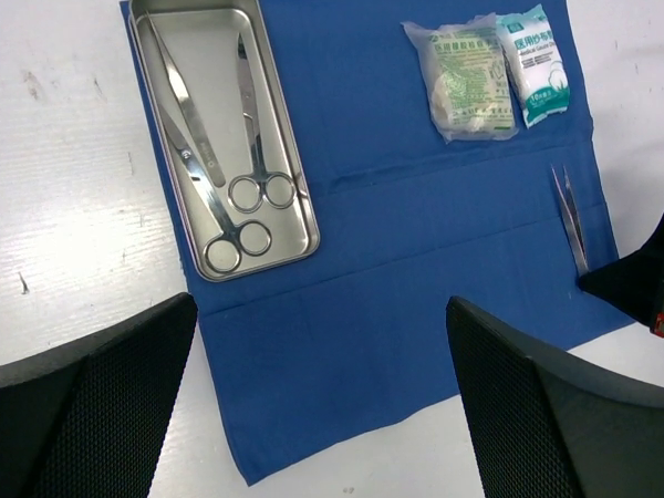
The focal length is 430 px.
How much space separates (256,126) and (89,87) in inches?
4.61

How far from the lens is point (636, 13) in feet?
1.56

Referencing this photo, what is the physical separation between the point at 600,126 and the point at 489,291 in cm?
22.5

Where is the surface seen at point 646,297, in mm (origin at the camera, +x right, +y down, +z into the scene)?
(262, 40, 354)

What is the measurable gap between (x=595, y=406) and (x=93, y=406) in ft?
0.30

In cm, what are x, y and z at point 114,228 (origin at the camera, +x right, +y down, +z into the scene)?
(-15.2, -1.4, 30.2)

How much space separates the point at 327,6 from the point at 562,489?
377 millimetres

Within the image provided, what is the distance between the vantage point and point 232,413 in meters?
0.32

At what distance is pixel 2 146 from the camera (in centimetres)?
28.4

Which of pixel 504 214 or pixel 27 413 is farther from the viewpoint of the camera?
pixel 504 214

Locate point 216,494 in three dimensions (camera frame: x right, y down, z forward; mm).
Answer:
(-85, 179, 313)

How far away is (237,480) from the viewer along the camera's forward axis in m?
0.32

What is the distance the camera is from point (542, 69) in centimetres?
39.9

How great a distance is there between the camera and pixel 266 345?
32.8cm

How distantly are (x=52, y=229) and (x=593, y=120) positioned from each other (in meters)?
0.50

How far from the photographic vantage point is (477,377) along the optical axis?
0.12 metres

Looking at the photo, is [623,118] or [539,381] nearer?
[539,381]

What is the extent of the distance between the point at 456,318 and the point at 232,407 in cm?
23.2

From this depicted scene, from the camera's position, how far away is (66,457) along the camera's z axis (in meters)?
0.08

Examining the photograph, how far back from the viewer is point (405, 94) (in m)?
0.38

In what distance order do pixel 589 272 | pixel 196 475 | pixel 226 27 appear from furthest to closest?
1. pixel 589 272
2. pixel 226 27
3. pixel 196 475

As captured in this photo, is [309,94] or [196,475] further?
[309,94]

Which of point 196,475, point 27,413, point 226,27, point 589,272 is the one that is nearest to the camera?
point 27,413
